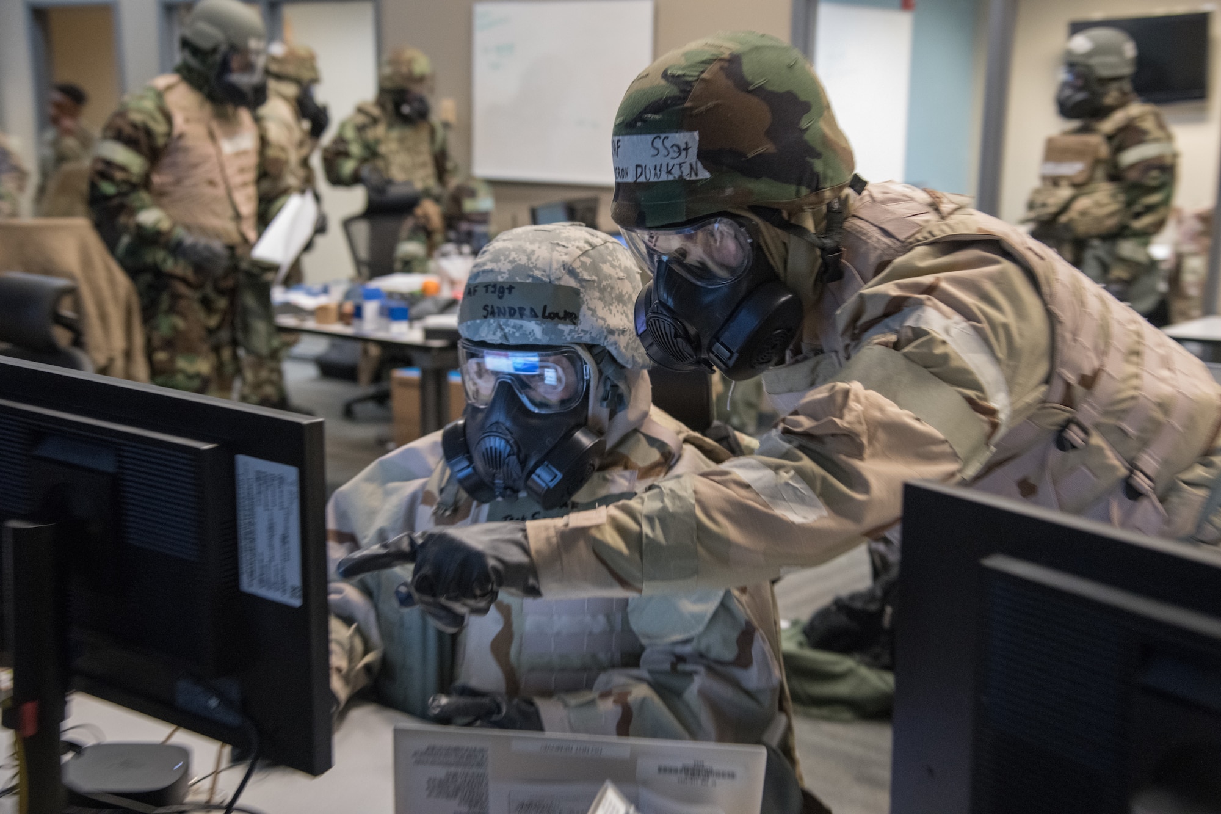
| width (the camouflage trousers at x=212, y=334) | 52 centimeters |
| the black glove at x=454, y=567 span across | 11 centimeters |
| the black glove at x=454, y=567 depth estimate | 170 centimeters |
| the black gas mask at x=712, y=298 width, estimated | 19 centimeters |
